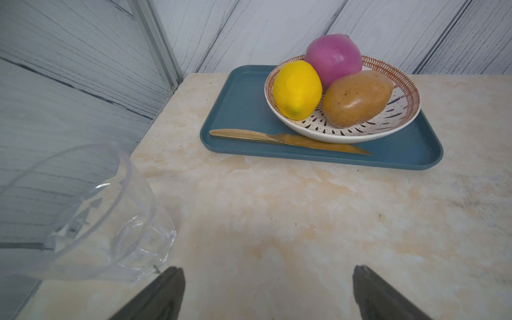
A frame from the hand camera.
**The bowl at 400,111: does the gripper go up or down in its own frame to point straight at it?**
Up.

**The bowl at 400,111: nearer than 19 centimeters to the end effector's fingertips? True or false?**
False.

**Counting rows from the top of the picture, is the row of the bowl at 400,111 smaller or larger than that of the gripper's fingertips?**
Smaller.

